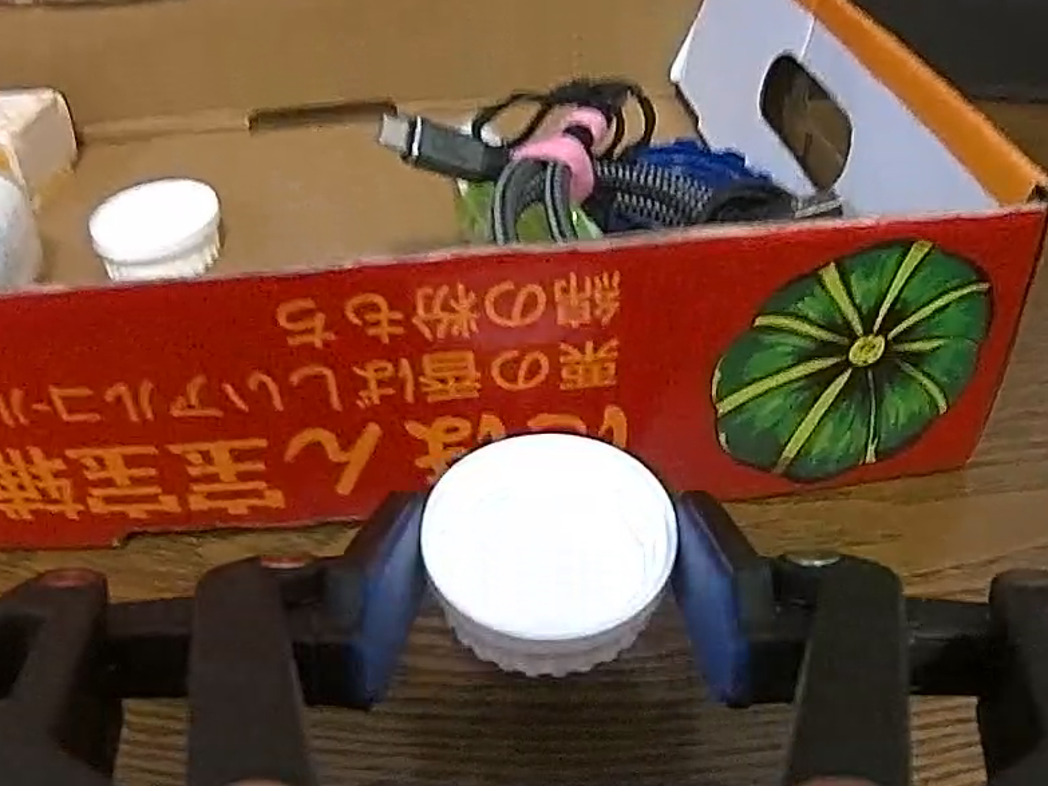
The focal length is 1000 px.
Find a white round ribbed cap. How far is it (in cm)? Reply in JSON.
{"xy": [549, 583], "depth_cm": 12.5}
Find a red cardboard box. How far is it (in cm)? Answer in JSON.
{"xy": [319, 409], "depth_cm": 17.8}
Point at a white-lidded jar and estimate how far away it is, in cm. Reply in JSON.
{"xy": [158, 228], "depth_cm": 28.1}
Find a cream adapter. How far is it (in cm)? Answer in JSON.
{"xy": [4, 134], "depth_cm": 30.8}
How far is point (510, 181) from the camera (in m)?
0.235
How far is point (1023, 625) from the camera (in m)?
0.085
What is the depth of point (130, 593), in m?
0.185
